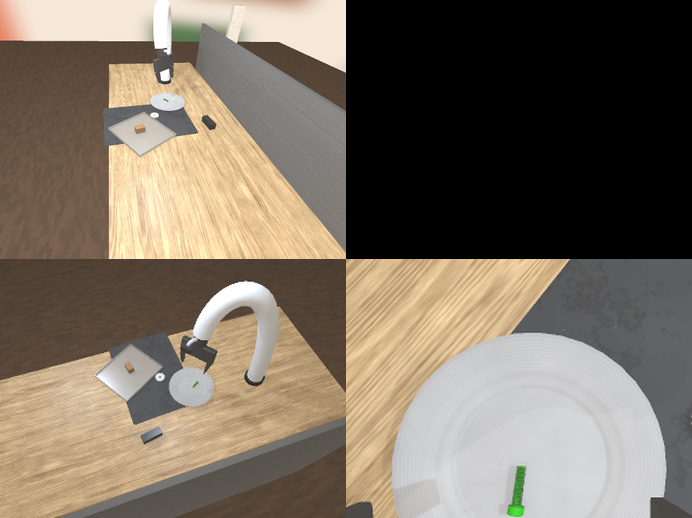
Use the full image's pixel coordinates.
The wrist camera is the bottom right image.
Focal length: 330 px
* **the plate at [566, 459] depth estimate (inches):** 10.2
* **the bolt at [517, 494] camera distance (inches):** 9.8
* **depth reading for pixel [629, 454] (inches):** 9.7
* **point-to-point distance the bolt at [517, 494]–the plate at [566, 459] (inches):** 1.8
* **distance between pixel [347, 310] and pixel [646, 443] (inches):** 10.7
